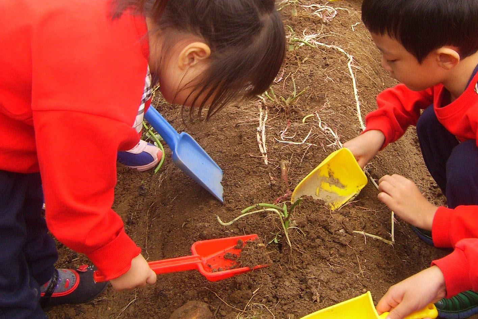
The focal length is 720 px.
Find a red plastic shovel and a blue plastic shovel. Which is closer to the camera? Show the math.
Red plastic shovel: at (206, 260), depth: about 113.7 cm
Blue plastic shovel: at (189, 154), depth: about 132.2 cm
Compare the depths: 113.7 < 132.2
Closer: red plastic shovel
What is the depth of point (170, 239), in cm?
126.0
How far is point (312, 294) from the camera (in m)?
1.15
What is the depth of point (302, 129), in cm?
147.7
